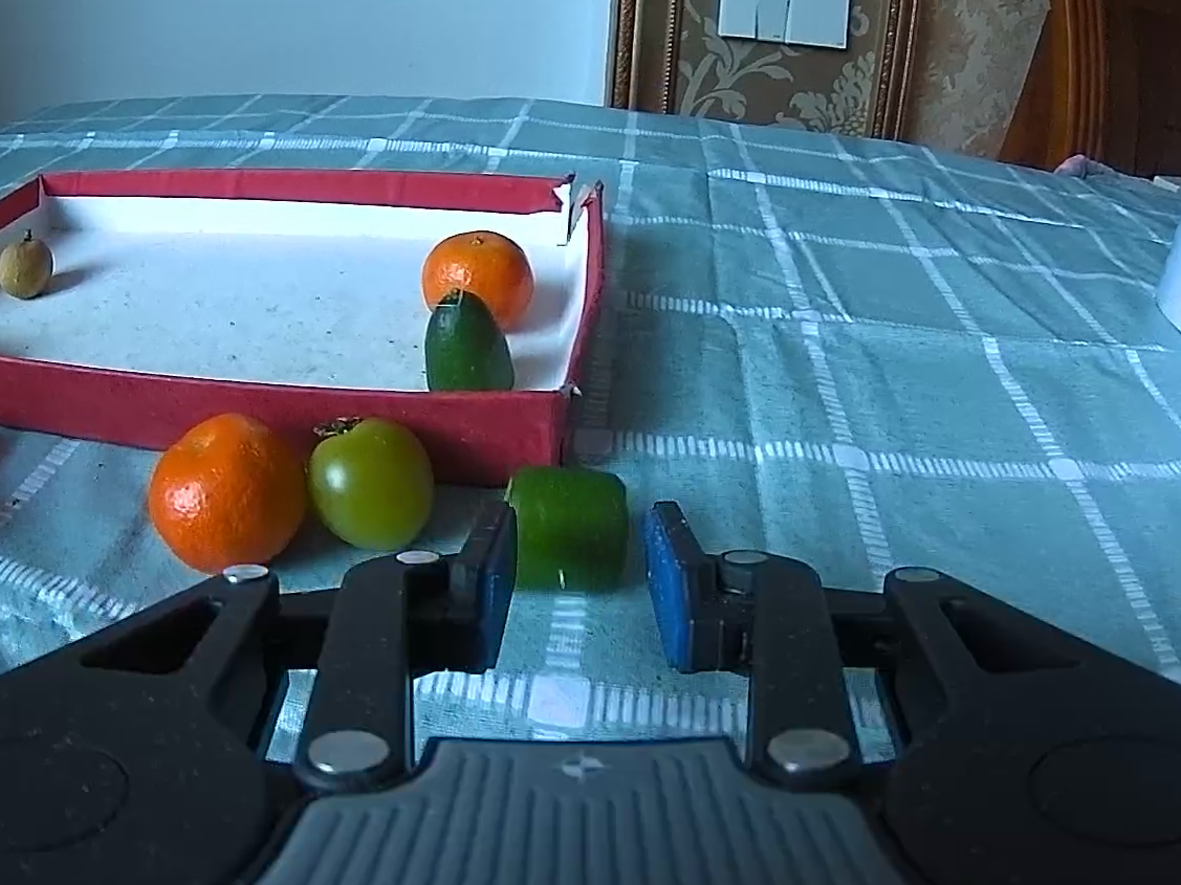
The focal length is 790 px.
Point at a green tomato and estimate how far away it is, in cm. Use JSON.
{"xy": [369, 482], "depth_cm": 19.4}
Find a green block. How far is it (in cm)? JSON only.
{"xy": [568, 541], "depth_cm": 19.0}
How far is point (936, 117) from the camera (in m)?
1.041
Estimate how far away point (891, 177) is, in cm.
56.8
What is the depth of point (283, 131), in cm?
58.7
